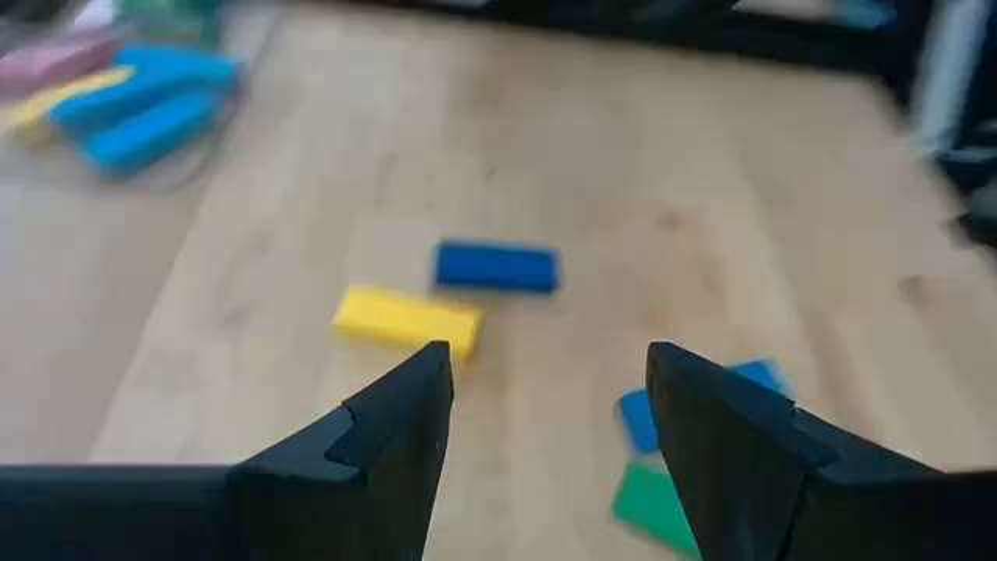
- Is the blue block at (497, 267) close enough for the gripper's fingertips, given they can travel 0.08 m at most? Reply YES or NO.
= NO.
- Hey, the place where the blue block at (497, 267) is: how would the yellow block at (408, 317) have to move to get there, in the camera's left/right, up/down and forward/back? (Unit: metres) Use signs: + is right and down and forward.
= [0.046, -0.027, 0.025]
